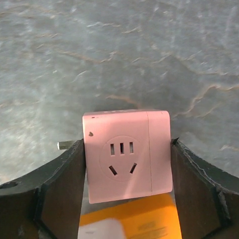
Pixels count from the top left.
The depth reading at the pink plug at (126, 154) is 6 inches.
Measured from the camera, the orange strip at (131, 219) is 7 inches away.
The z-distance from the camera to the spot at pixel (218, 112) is 8 inches.
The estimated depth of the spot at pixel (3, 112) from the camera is 8 inches.
